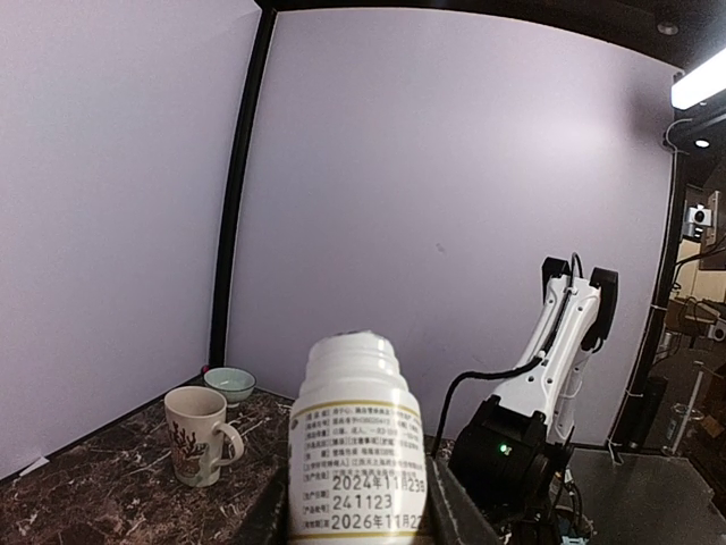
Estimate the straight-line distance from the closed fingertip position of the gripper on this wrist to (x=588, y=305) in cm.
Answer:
36.9

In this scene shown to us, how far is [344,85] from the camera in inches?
32.23

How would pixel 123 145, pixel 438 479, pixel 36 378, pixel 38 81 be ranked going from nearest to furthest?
pixel 438 479
pixel 38 81
pixel 36 378
pixel 123 145

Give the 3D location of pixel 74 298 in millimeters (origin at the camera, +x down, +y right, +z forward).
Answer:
(39, -454, 520)

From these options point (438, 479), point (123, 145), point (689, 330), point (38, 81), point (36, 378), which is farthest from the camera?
point (689, 330)

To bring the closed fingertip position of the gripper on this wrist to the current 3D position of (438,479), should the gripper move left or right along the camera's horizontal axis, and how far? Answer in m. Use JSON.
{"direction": "right", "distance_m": 0.017}

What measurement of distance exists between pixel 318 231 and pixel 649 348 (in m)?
0.807

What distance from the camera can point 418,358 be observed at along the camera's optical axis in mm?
845

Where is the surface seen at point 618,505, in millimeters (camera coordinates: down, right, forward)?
(433, 496, 519)

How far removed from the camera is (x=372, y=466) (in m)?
0.075

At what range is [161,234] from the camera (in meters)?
0.715

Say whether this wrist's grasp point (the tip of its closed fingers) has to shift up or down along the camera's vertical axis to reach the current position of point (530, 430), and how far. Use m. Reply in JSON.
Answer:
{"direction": "down", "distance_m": 0.082}

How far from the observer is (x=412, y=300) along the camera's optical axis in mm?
834

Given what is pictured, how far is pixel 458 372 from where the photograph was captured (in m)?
0.823

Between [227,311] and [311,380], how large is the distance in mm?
914

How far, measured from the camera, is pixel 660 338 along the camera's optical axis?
2.212ft

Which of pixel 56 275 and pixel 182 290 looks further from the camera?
pixel 182 290

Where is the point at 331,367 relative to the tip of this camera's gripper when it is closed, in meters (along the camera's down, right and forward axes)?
(-0.030, -0.008, 0.004)

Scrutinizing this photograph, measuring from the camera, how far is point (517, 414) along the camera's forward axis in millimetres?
312

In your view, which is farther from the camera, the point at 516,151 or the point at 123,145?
the point at 516,151

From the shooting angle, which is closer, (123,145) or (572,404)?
(572,404)

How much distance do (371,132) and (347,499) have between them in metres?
0.826

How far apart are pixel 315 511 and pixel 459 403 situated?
834mm

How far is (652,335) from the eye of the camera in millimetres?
678

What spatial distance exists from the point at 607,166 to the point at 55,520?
1137mm

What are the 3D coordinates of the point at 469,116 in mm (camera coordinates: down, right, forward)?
(-332, 244, 754)

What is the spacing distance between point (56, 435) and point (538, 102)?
111.8 centimetres
